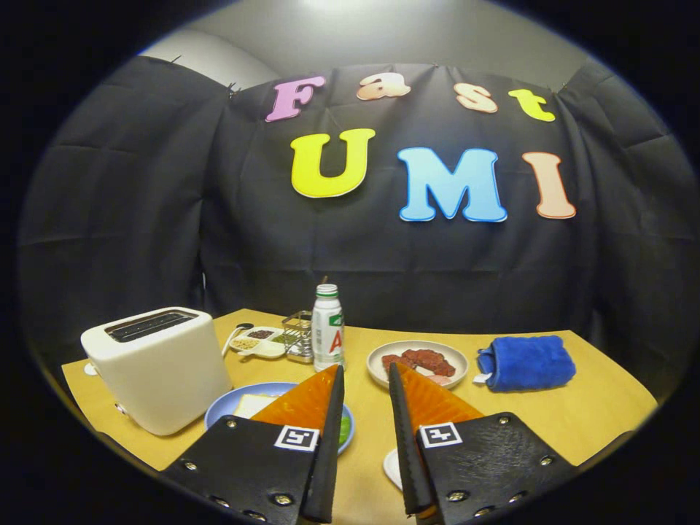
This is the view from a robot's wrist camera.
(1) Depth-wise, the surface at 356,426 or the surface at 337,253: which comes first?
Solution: the surface at 356,426
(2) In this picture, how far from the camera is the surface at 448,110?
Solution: ~25.0 in
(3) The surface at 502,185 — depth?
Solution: ~23.5 in
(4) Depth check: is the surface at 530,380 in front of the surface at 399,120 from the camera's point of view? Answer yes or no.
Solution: yes
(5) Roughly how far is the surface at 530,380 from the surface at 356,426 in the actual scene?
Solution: ~12.3 in
